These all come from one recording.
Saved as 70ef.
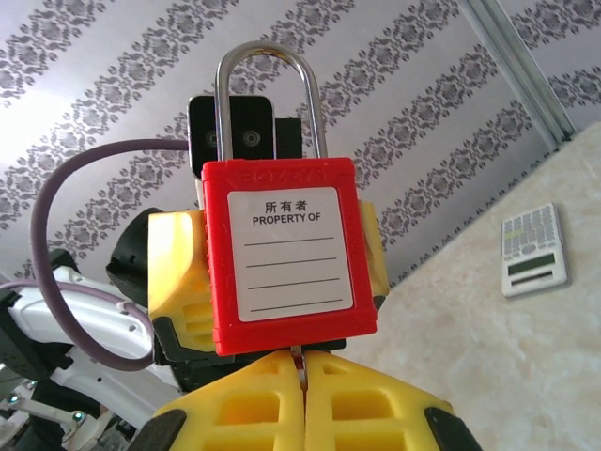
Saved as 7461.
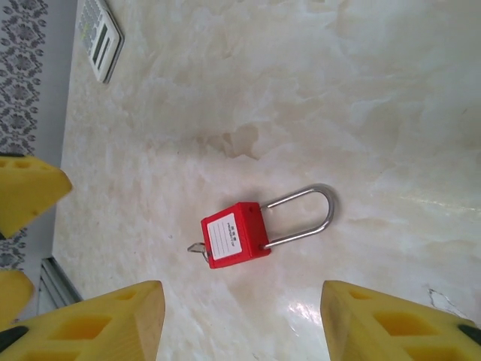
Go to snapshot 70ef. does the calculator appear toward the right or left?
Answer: Right.
